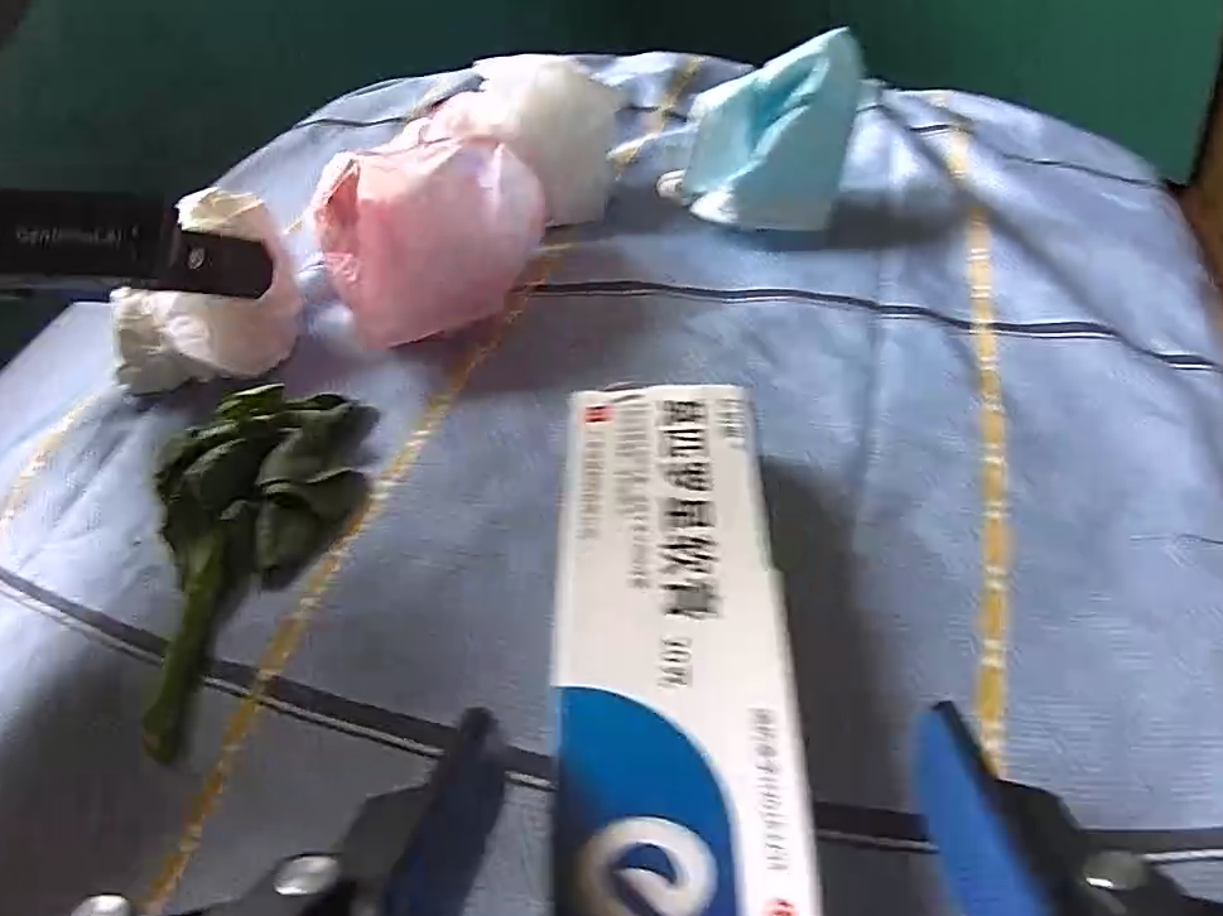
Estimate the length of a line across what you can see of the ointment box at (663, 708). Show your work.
Real size ≈ 4.1 cm
Edges: (554, 708), (797, 708)
Size in pixels = 797 - 554 = 243 px
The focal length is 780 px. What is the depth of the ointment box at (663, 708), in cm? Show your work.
Depth = focal length × real size / size in pixels = 780 × 4.1 / 243 = 13.2 cm
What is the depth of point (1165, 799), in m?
0.136
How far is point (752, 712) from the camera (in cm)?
12.7
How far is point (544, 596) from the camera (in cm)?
17.3
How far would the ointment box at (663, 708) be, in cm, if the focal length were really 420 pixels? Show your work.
Depth = focal length × real size / size in pixels = 420 × 4.1 / 243 = 7.1 cm
